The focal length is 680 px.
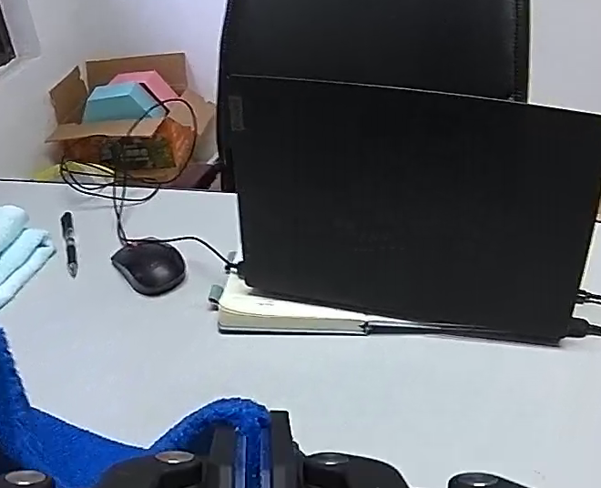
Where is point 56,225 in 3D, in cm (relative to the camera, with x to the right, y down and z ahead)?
(-31.8, -2.6, 85.1)

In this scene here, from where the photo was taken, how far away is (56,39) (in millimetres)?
1927

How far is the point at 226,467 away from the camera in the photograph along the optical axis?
0.104 meters

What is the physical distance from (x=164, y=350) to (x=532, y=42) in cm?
146.8

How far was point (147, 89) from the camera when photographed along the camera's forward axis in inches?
77.20

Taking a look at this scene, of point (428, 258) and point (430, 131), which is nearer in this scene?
point (430, 131)

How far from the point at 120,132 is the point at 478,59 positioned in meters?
1.207

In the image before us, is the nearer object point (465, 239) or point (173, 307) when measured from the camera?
point (465, 239)

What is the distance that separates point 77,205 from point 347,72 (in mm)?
455

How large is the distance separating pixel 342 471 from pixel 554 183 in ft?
1.471

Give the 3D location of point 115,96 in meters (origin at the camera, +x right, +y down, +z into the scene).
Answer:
(-0.537, -0.437, 1.912)

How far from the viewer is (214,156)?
2116mm

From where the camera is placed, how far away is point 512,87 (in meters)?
0.945

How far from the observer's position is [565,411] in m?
0.529

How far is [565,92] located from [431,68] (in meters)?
0.976

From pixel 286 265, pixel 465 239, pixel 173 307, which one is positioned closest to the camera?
pixel 465 239

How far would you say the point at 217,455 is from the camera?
0.358ft

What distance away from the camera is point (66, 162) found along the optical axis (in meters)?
1.963

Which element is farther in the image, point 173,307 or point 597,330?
point 173,307

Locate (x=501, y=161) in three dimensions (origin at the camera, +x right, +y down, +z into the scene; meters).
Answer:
(0.154, -0.063, 0.505)

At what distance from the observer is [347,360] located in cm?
60.9

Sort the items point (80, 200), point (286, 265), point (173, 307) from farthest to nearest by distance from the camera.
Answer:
1. point (80, 200)
2. point (173, 307)
3. point (286, 265)

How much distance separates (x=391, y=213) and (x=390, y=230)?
1.7cm
